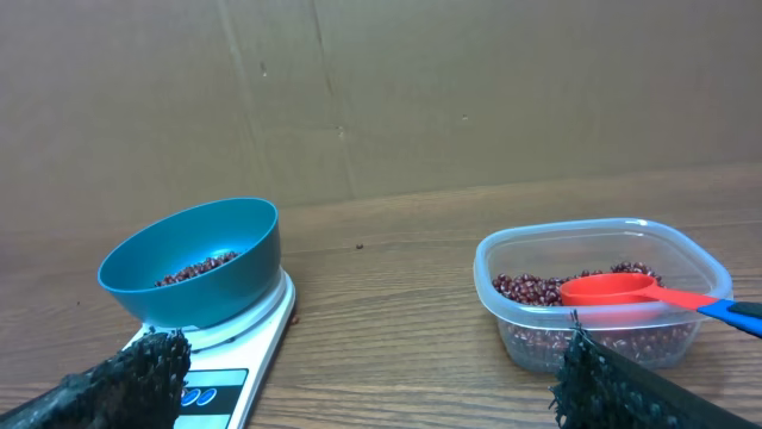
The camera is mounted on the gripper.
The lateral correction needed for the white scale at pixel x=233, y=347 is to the left.
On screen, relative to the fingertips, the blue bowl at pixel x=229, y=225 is higher.
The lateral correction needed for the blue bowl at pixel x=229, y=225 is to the left.
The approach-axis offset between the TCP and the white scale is 18.8 centimetres.
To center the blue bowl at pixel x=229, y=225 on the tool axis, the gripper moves 17.5 centimetres left and 12.9 centimetres down.
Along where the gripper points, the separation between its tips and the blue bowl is 32.9 centimetres.
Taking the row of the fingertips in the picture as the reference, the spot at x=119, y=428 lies below it.
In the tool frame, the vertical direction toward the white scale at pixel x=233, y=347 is down.
